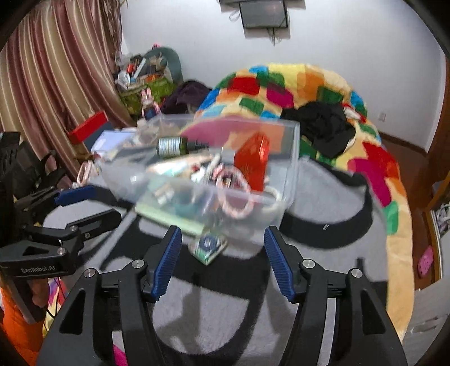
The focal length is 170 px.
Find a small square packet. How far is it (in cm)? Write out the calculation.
Position in the image: (208, 248)
Edge pixels: (198, 237), (217, 256)
Size in pixels = √((217 - 198)² + (256 - 237)²) = 27 px
Physical size ≈ 2.7 cm
Depth = focal length · physical size / size in pixels = 170 · 2.7 / 27 = 17.0 cm
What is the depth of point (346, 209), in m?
0.188
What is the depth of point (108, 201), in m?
0.251
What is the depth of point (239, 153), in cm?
25.2
